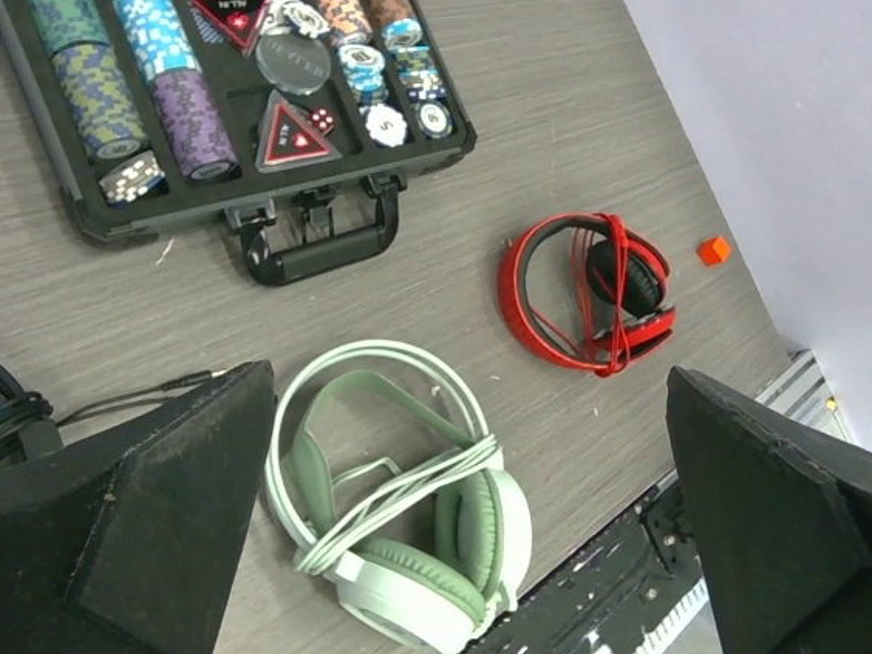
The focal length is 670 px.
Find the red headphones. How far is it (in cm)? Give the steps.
Position in the image: (617, 263)
Opposite edges: (517, 337), (655, 248)
Span in the image = sqrt((655 - 517)**2 + (337 - 248)**2) = 164 px
True span ~ 16.5 cm
Depth = focal length * true span / span in the image = 670 * 16.5 / 164 = 67.4 cm
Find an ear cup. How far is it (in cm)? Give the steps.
Position in the image: (390, 554)
Opposite edges: (366, 538), (486, 610)
Span in the image = sqrt((486 - 366)**2 + (610 - 538)**2) = 140 px
True span ~ 9.6 cm
Depth = focal length * true span / span in the image = 670 * 9.6 / 140 = 45.9 cm
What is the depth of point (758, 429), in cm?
10.3
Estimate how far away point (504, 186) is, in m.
0.690
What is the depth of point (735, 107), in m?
0.869
